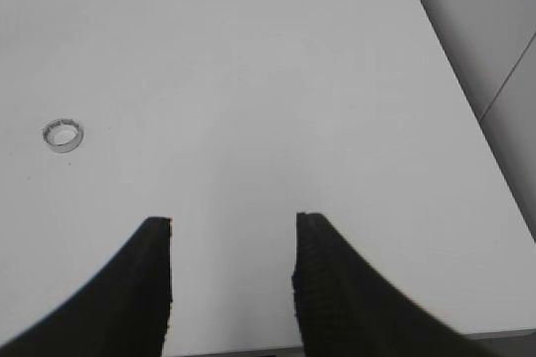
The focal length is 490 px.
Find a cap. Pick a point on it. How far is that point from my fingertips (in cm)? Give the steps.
Where the fingertips would meet: at (235, 251), depth ~ 12.1 cm
Cap: at (64, 136), depth ~ 42.6 cm
Ahead = object depth - fingertip depth = 42.6 - 12.1 = 30.5 cm
Right of the fingertips ~ -15.2 cm
Down from the fingertips ~ -3.6 cm
Straight-line distance = sqrt(ahead**2 + right**2 + down**2) = sqrt(30.5**2 + (-15.2)**2 + (-3.6)**2) = 34.3 cm
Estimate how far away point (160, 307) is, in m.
0.106
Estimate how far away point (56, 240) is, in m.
0.368
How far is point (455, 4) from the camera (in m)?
0.511
